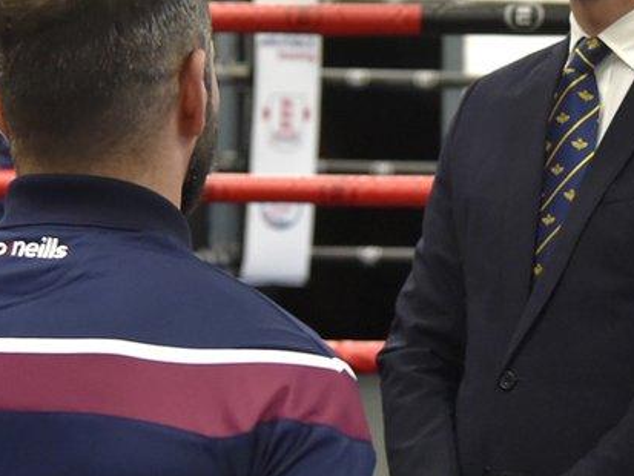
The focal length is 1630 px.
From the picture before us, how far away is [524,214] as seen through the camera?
1837 mm

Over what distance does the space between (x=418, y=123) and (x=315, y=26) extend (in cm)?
502

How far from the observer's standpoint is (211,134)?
1.09m

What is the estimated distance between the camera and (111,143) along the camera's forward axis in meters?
1.01

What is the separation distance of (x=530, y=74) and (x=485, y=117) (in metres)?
0.07

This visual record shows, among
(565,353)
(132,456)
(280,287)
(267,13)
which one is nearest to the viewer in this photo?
(132,456)

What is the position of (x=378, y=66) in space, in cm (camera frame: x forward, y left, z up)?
(797, -30, 83)

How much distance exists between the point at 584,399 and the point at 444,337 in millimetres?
254

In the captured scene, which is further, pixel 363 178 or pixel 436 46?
pixel 436 46

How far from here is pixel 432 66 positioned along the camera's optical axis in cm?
796

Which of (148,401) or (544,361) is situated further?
(544,361)

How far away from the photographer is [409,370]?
1941mm

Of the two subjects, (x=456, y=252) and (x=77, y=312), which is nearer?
(x=77, y=312)

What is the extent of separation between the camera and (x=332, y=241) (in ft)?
26.1

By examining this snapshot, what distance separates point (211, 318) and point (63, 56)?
19cm

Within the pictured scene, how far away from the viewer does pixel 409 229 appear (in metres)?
7.90

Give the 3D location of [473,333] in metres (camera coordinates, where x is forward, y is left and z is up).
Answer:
(1.86, -0.17, -0.11)

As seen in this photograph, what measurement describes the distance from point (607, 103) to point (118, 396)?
105cm

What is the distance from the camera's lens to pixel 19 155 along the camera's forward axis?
103cm

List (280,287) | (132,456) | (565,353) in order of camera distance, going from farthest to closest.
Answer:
1. (280,287)
2. (565,353)
3. (132,456)

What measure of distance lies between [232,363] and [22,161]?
20 centimetres

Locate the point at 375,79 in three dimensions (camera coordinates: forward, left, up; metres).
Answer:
(5.65, -0.20, 0.55)

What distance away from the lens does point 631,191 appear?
175cm
